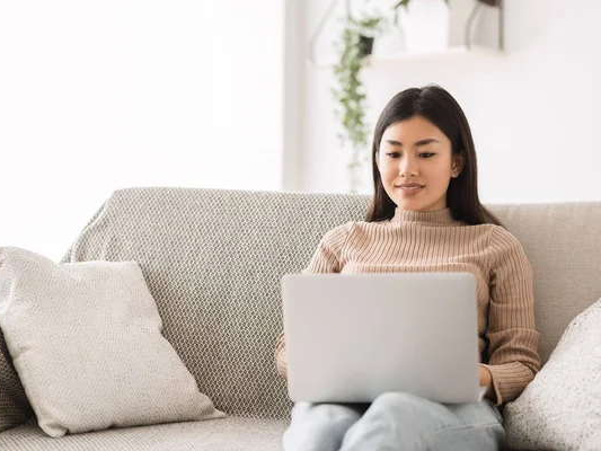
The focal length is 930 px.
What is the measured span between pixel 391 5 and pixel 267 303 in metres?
1.77

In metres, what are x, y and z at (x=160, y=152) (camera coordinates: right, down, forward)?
(-0.52, -0.27, 3.47)

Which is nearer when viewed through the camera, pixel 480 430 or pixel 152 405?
pixel 480 430

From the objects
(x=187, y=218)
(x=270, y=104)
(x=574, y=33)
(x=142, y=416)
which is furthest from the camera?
(x=270, y=104)

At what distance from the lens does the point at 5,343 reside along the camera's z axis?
5.72ft

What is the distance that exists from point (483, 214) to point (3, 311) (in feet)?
3.15

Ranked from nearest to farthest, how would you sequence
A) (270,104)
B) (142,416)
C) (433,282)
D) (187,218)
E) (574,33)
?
(433,282), (142,416), (187,218), (574,33), (270,104)

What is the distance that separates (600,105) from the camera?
9.72 feet

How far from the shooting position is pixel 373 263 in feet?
5.99

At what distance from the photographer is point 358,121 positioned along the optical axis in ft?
11.1

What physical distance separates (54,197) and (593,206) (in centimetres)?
185

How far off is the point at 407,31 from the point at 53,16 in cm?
121

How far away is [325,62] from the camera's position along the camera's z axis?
349 cm

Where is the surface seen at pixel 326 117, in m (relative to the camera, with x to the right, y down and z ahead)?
(0.10, -0.42, 3.61)

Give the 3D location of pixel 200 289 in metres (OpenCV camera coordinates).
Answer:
(-0.21, 0.13, 1.97)

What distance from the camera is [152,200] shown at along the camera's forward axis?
2.09 m

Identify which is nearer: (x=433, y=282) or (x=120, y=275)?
(x=433, y=282)

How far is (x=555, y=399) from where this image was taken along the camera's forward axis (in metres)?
1.47

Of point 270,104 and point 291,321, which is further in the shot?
point 270,104

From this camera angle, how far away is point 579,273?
1.79m

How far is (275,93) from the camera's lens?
11.8 feet

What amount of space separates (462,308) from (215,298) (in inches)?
30.0

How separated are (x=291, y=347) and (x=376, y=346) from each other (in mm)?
129
